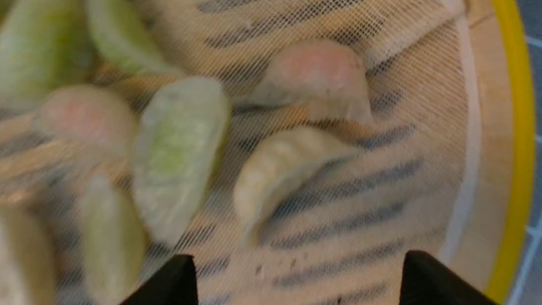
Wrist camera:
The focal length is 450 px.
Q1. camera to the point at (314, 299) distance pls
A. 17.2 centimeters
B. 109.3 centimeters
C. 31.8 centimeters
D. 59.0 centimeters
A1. A. 17.2 centimeters

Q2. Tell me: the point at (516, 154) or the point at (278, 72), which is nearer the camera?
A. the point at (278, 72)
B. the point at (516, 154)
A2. B. the point at (516, 154)

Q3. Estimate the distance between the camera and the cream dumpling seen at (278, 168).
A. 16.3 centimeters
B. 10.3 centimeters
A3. A. 16.3 centimeters

